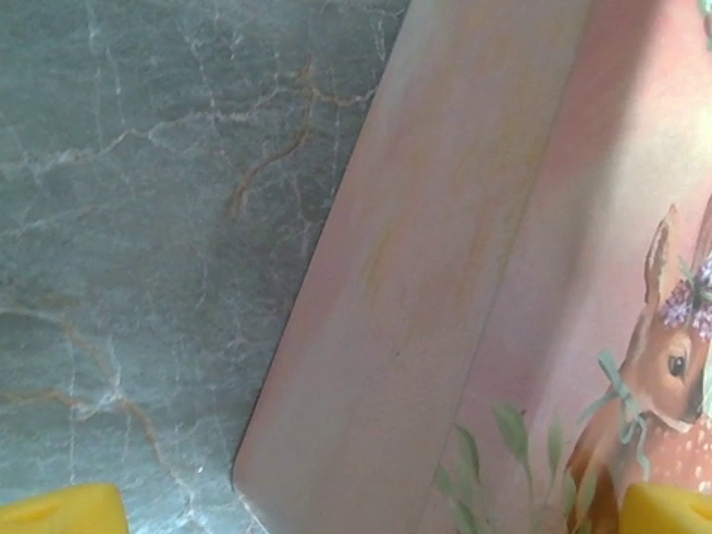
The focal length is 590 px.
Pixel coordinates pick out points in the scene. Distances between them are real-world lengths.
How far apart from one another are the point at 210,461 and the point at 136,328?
1.51 inches

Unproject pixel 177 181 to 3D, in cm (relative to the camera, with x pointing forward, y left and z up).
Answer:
(13.6, 4.1, 1.9)

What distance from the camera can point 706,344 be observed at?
97 mm

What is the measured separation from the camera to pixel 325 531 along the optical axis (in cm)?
10.0

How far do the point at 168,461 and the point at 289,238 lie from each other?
62 mm

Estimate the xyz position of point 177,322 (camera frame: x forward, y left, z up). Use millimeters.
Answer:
(138, 42, -13)

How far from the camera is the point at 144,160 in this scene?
0.132 meters

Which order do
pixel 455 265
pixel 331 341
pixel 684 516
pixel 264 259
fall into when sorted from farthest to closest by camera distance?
pixel 264 259, pixel 331 341, pixel 455 265, pixel 684 516

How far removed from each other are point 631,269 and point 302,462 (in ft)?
0.233

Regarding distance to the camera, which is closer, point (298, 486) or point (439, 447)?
point (439, 447)

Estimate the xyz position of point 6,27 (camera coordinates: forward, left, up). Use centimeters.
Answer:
(11.7, 6.9, 4.7)

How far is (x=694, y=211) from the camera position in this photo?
0.091 metres

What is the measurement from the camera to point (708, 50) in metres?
0.089

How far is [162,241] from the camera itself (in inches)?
5.31

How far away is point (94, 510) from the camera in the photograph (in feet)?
0.275

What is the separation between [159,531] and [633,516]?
0.351 ft

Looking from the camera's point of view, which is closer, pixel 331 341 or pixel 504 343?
pixel 504 343

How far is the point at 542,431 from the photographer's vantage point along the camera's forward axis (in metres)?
0.077

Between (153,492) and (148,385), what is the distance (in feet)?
0.086

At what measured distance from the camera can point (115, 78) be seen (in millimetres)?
128

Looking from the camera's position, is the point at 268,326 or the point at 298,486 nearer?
the point at 298,486

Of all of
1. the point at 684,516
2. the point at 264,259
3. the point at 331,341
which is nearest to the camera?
the point at 684,516
